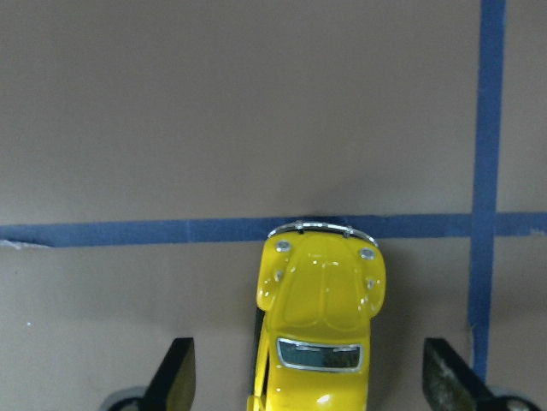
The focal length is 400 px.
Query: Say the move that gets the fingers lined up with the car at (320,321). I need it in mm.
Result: 3 mm to the right / 23 mm up.
